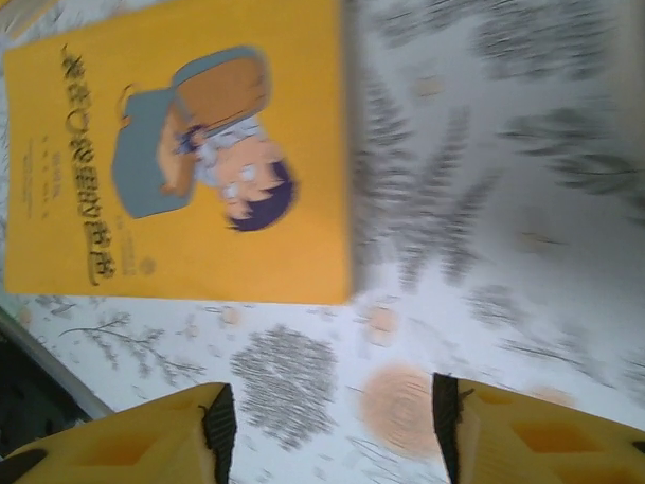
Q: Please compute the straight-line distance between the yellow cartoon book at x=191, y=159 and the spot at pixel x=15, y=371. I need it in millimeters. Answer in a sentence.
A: The spot at pixel x=15, y=371 lies at a distance from the yellow cartoon book at x=191, y=159 of about 202 mm.
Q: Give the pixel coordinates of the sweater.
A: This photo doesn't show any sweater.
